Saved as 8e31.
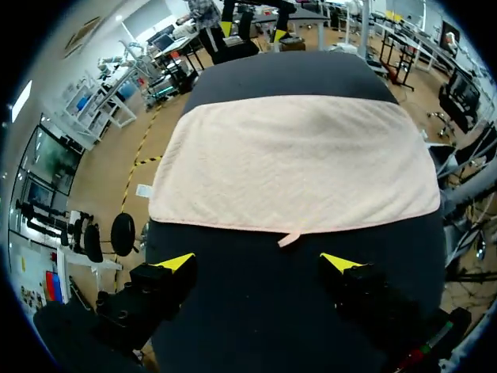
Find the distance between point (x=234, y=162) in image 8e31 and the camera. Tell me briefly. Its depth is about 33.6cm.
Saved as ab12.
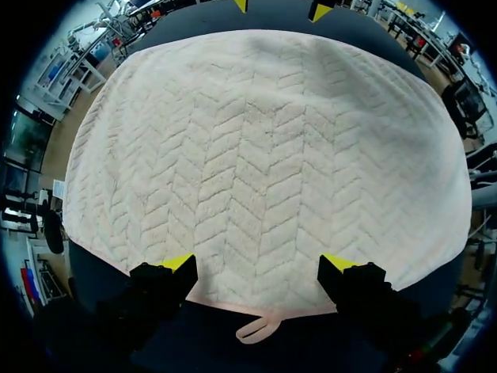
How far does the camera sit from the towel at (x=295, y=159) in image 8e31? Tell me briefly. Maybe 30.5cm.
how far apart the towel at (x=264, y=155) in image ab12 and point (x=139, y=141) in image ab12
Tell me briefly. My estimate is 12.7cm.
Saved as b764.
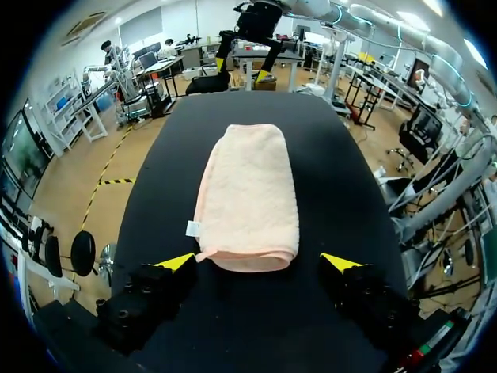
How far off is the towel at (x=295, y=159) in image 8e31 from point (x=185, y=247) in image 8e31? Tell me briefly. Straight line: 27.2cm.
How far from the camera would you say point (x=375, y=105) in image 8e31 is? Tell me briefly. Approximately 30.6cm.
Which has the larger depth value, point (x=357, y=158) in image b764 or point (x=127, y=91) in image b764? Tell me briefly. I'd go with point (x=127, y=91) in image b764.
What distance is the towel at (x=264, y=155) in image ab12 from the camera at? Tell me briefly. Depth: 12.6cm.
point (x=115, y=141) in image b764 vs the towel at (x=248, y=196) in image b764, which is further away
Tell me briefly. The more distant is point (x=115, y=141) in image b764.
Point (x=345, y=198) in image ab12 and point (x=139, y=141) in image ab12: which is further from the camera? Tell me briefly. Point (x=139, y=141) in image ab12 is further.
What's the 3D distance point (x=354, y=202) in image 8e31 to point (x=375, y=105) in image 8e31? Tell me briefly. About 28.9cm, straight-line.
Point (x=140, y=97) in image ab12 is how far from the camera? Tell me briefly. Its depth is about 15.5cm.
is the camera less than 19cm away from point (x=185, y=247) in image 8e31 No.
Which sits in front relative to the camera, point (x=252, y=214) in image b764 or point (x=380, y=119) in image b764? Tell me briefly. Point (x=252, y=214) in image b764, it seems.
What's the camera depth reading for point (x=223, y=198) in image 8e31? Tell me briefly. Its depth is about 31.0cm.
